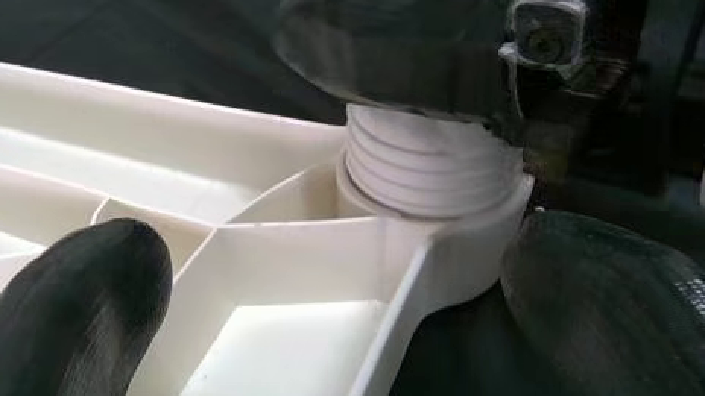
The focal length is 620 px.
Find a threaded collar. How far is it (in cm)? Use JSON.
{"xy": [424, 172], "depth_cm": 13.8}
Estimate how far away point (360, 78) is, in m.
0.12
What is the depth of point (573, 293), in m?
0.08
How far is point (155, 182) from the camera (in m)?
0.21
